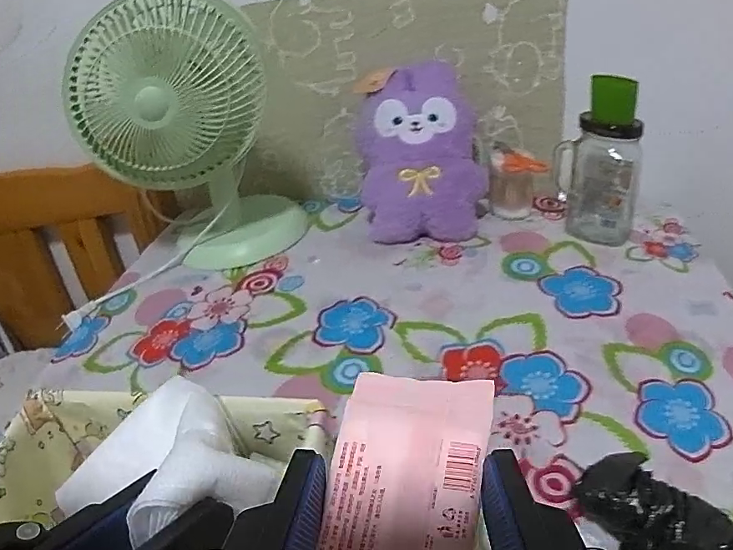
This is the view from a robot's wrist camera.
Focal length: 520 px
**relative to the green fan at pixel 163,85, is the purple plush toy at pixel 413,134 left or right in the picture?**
right

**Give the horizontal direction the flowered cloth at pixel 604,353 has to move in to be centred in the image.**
left

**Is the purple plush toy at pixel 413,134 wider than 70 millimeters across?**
yes

